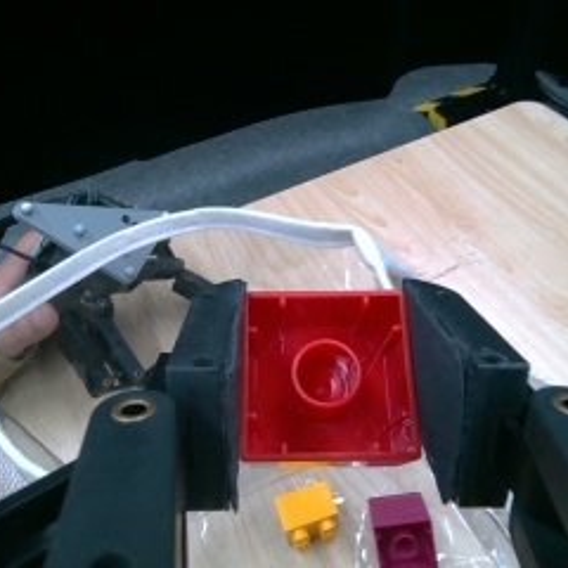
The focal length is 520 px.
[request] If the robot must leave behind whichever item appears nearer the bottom of the photo, which of the red brick @ [327, 375] or the magenta brick @ [401, 526] does it take?
[reply] the red brick
[request] Suppose each object is pasted where the other one was. Is the magenta brick @ [401, 526] now to the right or left of the orange brick @ [306, 517]?
[reply] left
[request] To crop this photo so the orange brick @ [306, 517] is cut out but the magenta brick @ [401, 526] stays in, which side should be trimmed: right or left?
[reply] left
